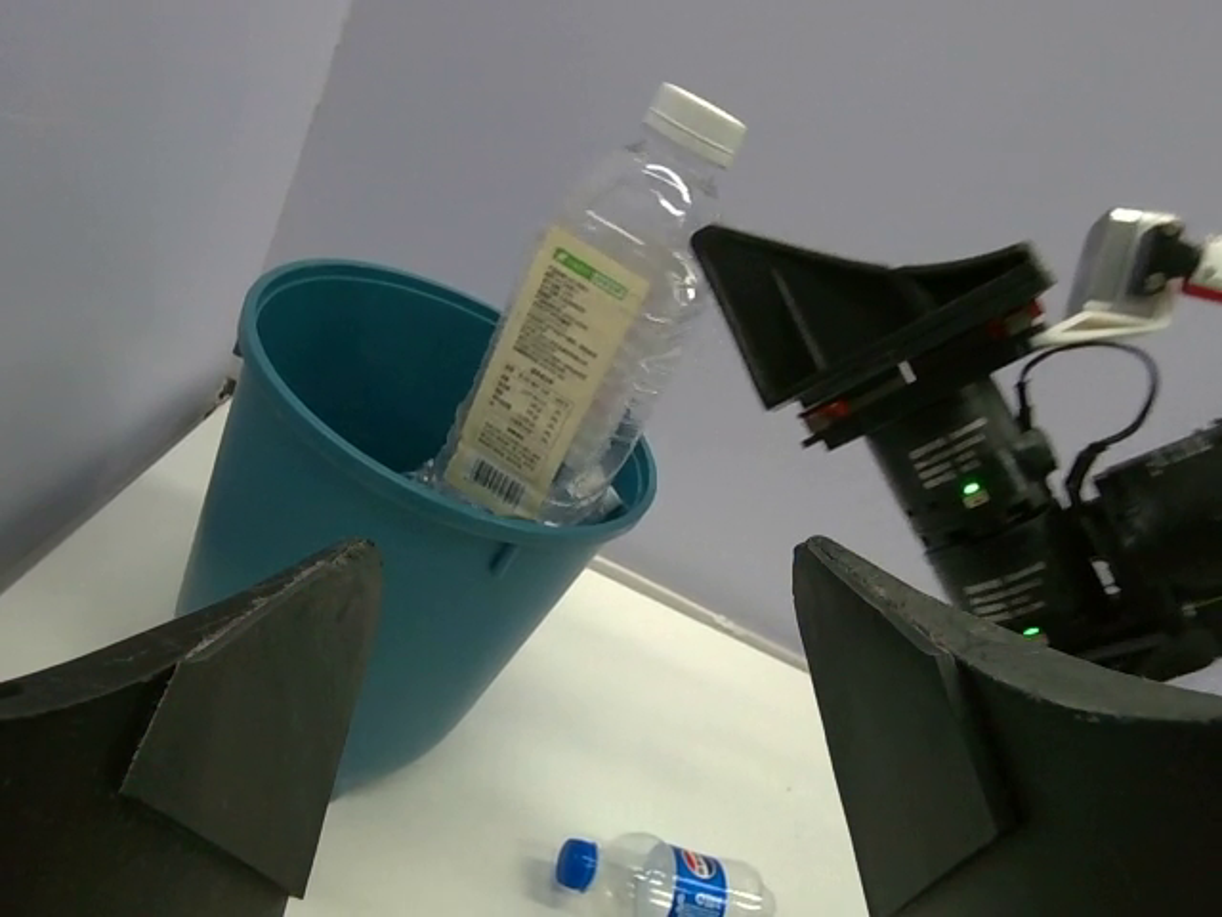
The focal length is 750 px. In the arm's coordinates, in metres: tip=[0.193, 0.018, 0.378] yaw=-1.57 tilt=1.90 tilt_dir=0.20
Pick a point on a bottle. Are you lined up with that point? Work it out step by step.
Bottle: at (634, 877)
Where the gripper would land, going straight down: below the picture
Offset right in the picture ≈ 0.211 m
Offset up in the picture ≈ 0.182 m
Picture right, in the arm's axes = (cos(yaw), sin(yaw)) = (cos(-1.57), sin(-1.57)) = (0.001, -1.000)
Picture up, in the arm's axes = (-sin(yaw), cos(yaw)) = (1.000, 0.001)
Move = offset right × picture right + offset up × picture up = 0.211 × (0.001, -1.000) + 0.182 × (1.000, 0.001) = (0.182, -0.211) m
New position = tip + move = (0.193, 0.018) + (0.182, -0.211) = (0.375, -0.193) m
Length of the move = √(0.182² + (-0.211)²) = 0.279 m
Lined up (within 0.02 m)? 0.279 ≥ 0.02, so no
